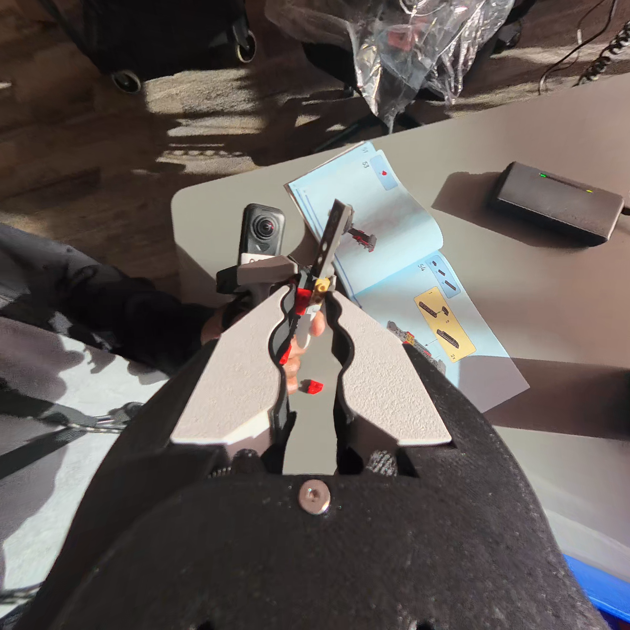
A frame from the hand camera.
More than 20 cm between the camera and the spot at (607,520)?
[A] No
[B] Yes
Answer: [B] Yes
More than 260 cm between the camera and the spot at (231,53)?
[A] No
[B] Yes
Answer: [A] No
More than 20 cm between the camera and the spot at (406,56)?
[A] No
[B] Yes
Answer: [B] Yes
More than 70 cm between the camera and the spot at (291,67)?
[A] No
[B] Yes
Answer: [B] Yes
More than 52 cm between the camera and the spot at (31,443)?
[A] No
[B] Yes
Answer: [A] No
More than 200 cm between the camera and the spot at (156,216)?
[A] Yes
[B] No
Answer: [B] No
